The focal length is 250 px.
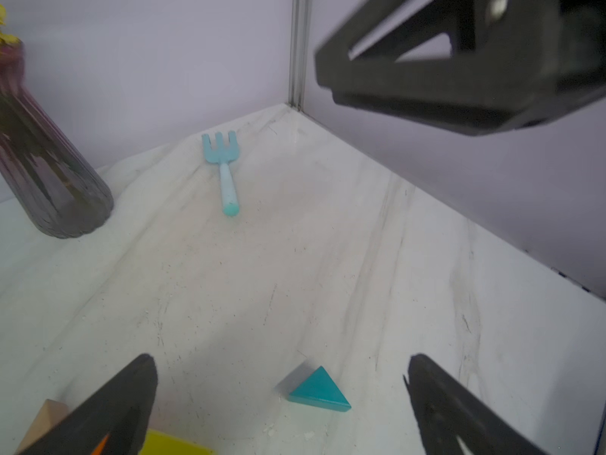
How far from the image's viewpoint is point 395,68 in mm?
101

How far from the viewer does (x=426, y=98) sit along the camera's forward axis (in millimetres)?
95

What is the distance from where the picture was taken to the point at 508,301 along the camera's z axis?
371 mm

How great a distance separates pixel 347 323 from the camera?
0.324 metres

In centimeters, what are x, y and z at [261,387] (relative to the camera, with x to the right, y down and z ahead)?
(-4.5, 15.8, 26.9)

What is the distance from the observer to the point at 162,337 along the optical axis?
0.286 metres

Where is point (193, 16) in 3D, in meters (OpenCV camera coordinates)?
(-0.202, -0.362, 0.450)

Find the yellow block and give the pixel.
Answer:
(175, 444)

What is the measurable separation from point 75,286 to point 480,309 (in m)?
0.530

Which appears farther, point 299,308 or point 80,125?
point 80,125

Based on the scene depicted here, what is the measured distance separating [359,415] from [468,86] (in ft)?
0.931

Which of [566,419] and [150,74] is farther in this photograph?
[150,74]

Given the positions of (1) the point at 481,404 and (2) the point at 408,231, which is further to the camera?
(2) the point at 408,231

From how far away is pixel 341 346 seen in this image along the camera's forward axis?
0.305 m

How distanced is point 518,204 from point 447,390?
0.505 metres

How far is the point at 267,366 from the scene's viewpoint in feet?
0.925

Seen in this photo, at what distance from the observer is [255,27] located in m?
0.541

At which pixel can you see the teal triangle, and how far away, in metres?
(319, 389), 0.252 metres

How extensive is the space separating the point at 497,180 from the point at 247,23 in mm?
560
